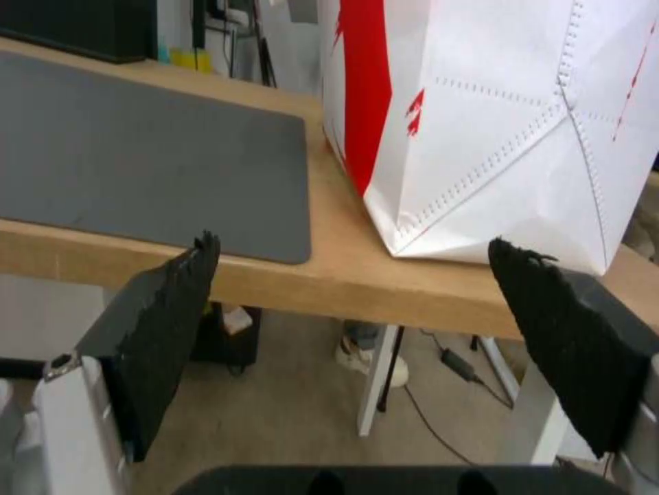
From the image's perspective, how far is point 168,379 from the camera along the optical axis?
0.296 ft

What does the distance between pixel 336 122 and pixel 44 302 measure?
107.5cm

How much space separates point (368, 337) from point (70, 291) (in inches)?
38.23

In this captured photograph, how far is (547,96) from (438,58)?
0.250 ft

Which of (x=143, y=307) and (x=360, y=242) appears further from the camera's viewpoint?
(x=360, y=242)

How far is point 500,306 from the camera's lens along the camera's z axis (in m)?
0.22

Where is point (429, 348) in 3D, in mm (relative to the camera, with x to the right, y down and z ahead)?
(443, 346, 1493)

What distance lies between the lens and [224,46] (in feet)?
5.63

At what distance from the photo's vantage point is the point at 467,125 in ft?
0.72

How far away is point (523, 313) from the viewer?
10.6 cm

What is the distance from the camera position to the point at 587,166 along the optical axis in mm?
231

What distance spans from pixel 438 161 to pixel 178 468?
0.95 metres

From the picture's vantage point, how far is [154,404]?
84mm

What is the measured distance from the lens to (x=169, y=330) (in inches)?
3.62

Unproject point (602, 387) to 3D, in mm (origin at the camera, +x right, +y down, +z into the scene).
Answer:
(66, 26, 80)

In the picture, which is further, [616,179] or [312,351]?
[312,351]

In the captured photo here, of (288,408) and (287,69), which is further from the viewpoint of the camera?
(287,69)
